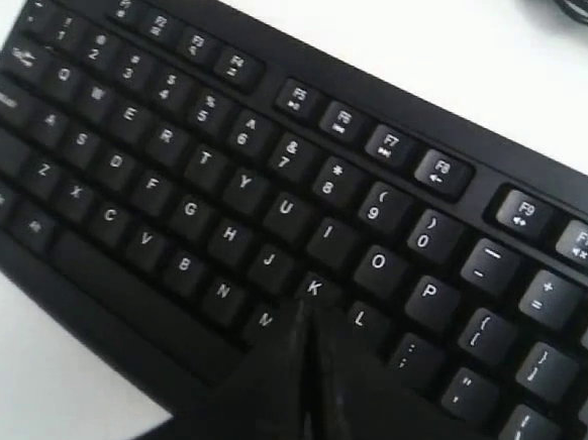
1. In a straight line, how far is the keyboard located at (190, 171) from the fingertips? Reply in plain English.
The distance from the fingertips to the keyboard is 9.9 cm.
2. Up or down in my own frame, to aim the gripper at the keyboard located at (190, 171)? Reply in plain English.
In the gripper's own frame, the vertical direction toward the keyboard located at (190, 171) is up.
